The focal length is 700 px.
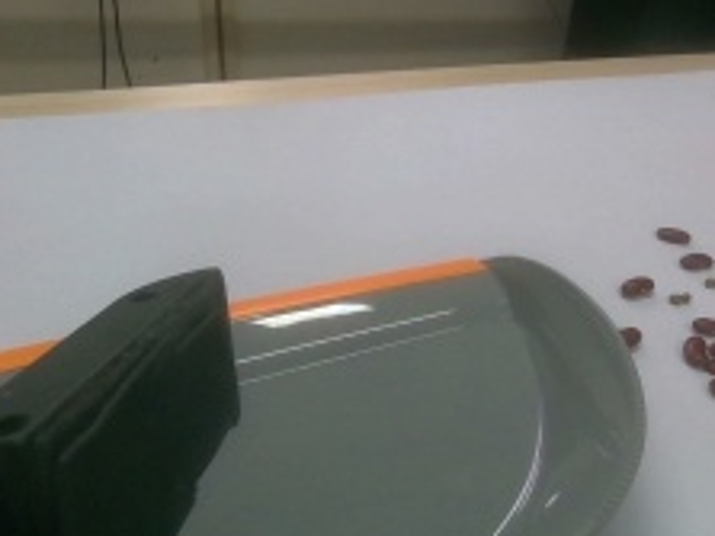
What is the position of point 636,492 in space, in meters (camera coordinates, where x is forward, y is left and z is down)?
(0.188, -0.079, 0.064)

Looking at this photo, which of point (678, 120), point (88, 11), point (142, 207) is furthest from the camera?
point (88, 11)

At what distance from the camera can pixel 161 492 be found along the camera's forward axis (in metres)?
0.078

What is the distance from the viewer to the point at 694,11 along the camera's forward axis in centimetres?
139.5

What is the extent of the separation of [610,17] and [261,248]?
149.6 cm

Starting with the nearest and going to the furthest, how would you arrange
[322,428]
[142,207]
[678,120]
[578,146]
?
1. [322,428]
2. [142,207]
3. [578,146]
4. [678,120]

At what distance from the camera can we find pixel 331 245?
0.973ft

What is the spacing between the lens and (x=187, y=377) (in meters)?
0.083

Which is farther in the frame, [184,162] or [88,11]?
[88,11]

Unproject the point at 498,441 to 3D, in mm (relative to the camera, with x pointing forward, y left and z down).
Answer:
(204, -42, 52)

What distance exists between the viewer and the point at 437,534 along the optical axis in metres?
0.178

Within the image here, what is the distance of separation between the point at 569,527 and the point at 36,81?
1.398 metres

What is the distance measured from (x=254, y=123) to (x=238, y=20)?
1176mm

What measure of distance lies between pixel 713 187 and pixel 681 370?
0.562ft

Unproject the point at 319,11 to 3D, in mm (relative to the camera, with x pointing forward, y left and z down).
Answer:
(1538, 79, -558)

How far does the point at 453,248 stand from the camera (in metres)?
0.296

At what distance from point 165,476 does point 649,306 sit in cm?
23.0

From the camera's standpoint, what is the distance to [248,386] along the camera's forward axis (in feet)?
0.723

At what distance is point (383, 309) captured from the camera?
0.822 feet

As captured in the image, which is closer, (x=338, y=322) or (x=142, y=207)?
(x=338, y=322)

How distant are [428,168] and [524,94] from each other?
5.82 inches

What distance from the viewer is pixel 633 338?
242 mm

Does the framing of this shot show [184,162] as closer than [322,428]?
No
